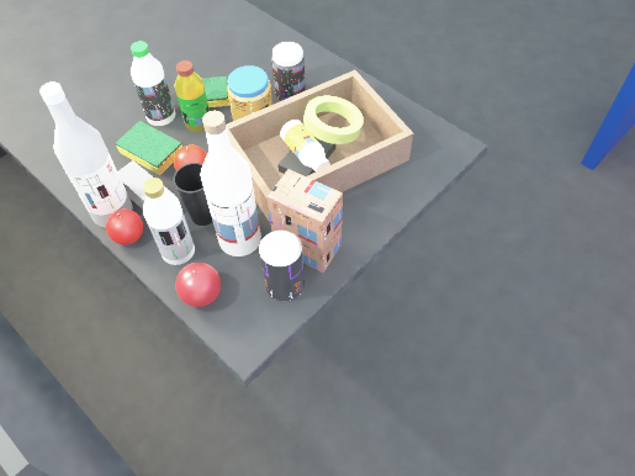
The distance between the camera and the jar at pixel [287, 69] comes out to 118 centimetres.
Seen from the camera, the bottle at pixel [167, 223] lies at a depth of 95 centimetres.
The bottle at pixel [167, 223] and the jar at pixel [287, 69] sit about 43 centimetres from each other.
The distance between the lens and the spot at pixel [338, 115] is 123 centimetres.
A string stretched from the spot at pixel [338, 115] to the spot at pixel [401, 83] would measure 146 centimetres.
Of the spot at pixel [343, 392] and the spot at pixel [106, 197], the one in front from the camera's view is the spot at pixel [106, 197].
